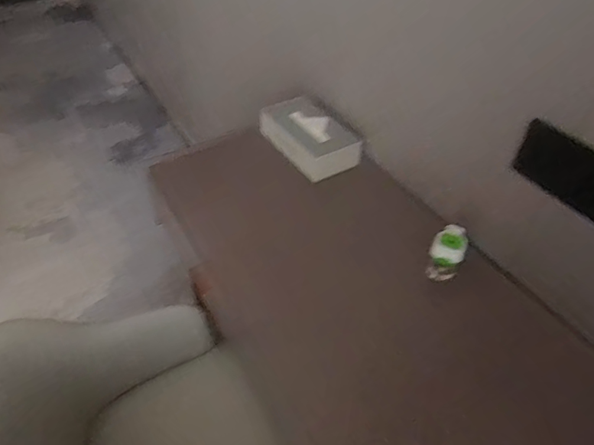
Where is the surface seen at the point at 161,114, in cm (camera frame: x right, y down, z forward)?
(-70.9, -56.2, 241.5)

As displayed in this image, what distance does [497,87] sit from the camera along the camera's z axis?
0.74 metres

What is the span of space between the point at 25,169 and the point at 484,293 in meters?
1.87

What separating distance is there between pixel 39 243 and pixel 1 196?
9.00 inches

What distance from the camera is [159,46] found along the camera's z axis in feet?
8.50

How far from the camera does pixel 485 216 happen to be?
0.86m

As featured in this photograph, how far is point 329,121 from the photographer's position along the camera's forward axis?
104.3 cm

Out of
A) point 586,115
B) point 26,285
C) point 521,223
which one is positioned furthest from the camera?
point 26,285

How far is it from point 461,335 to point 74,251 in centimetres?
162.7

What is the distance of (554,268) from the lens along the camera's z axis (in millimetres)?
771

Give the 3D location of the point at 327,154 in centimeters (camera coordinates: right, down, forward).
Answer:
(6.4, -14.3, 99.2)

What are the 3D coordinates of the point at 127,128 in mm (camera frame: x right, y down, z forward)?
(-847, -469, 2313)

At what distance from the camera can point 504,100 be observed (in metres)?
0.73

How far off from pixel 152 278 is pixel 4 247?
570 mm

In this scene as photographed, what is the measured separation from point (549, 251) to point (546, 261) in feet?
0.09

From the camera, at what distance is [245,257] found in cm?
86.2

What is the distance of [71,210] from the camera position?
1.93 metres

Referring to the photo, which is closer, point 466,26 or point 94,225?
point 466,26

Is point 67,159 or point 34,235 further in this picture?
point 67,159

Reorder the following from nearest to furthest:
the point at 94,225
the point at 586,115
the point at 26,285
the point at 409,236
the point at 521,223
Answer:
the point at 586,115
the point at 521,223
the point at 409,236
the point at 26,285
the point at 94,225

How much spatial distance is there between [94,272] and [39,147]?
664mm

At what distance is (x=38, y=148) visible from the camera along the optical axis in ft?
6.83

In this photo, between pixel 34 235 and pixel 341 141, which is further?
pixel 34 235
